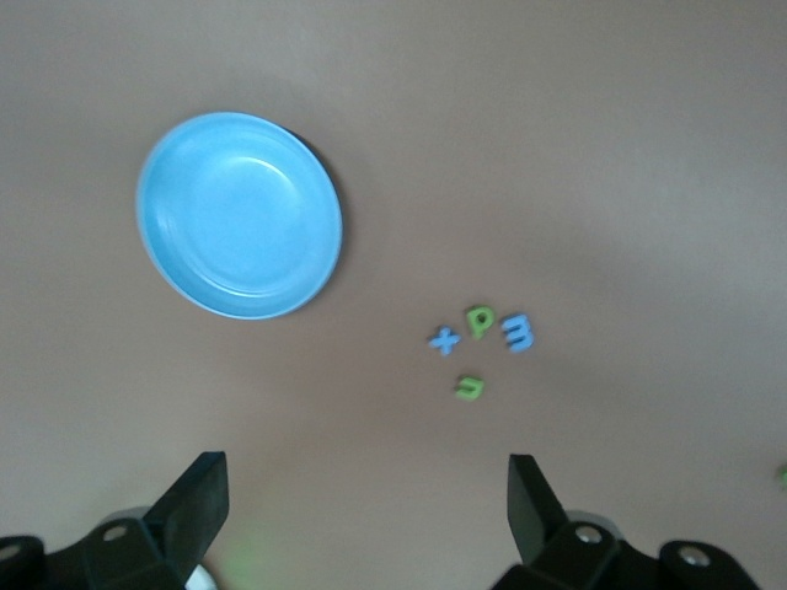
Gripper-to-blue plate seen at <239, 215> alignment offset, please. left 14.9 cm; up 11.9 cm
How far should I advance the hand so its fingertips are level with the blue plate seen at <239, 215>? 32.3 cm
